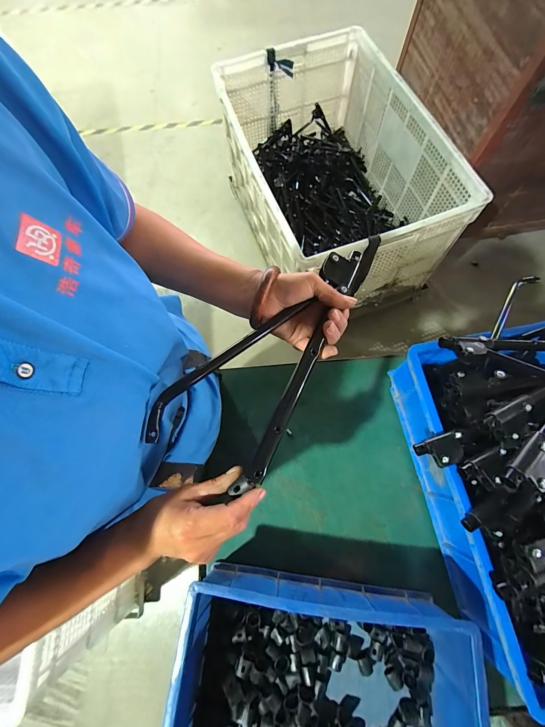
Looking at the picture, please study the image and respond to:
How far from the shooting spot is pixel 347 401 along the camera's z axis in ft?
2.191

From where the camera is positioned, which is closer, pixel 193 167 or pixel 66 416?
pixel 66 416

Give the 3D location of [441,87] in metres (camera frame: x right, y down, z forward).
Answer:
(0.671, -1.093, 1.221)

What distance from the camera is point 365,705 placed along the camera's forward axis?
0.503 m

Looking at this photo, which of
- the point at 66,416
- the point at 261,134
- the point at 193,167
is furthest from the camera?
the point at 193,167

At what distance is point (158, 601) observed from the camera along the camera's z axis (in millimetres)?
1229

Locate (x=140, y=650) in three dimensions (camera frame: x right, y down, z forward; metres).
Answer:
(-0.502, 1.089, 1.168)

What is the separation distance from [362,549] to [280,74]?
1891 millimetres

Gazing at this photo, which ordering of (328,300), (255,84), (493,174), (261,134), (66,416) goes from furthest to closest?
1. (261,134)
2. (255,84)
3. (493,174)
4. (328,300)
5. (66,416)

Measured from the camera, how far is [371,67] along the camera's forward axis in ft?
4.488

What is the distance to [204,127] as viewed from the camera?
2.118 metres

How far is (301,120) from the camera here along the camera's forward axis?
163.7 cm

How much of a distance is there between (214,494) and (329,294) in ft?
0.817

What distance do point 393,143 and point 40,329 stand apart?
5.533 ft

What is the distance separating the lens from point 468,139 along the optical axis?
1.116m

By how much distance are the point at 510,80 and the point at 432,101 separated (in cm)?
46.3

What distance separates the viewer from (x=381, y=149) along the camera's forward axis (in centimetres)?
149.0

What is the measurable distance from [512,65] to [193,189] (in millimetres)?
1744

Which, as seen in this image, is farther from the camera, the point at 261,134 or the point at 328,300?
the point at 261,134

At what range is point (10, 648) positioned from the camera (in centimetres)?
28.3

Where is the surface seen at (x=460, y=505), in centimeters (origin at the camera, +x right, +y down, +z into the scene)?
(29.0, 21.8, 47.4)

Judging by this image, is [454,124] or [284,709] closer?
[284,709]

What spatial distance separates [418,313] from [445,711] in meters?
1.420
